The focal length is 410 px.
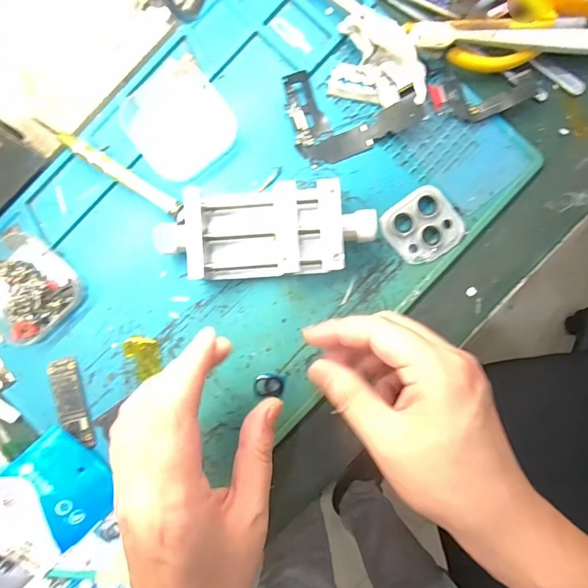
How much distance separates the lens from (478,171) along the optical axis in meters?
0.284

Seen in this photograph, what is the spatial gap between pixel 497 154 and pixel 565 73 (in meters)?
0.072

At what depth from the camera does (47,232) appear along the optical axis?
290 mm

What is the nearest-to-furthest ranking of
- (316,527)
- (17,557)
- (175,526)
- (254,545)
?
1. (175,526)
2. (254,545)
3. (17,557)
4. (316,527)

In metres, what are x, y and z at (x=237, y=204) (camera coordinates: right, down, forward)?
(-0.038, -0.061, 0.281)

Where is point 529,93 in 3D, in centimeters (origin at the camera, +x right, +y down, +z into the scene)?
(15.6, -13.3, 27.5)

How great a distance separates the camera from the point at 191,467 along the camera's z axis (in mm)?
185

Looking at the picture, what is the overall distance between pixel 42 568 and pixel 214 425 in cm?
14.6

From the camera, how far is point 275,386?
286 mm

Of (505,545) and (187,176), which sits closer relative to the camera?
(505,545)

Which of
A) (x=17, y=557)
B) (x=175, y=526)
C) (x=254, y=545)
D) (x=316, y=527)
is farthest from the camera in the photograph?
(x=316, y=527)

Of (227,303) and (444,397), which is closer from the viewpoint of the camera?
(444,397)

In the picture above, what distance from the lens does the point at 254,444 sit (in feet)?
0.709

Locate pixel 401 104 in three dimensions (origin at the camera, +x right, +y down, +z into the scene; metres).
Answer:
(0.070, -0.124, 0.270)

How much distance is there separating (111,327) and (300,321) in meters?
0.133

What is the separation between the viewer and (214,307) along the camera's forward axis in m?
0.289

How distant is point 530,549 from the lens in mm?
189

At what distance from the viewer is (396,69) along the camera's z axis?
28.0cm

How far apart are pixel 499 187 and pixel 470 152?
0.031 m

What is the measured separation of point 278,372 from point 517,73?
0.853 feet

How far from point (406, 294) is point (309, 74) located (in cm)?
16.4

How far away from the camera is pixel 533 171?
11.08 inches

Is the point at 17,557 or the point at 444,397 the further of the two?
the point at 17,557
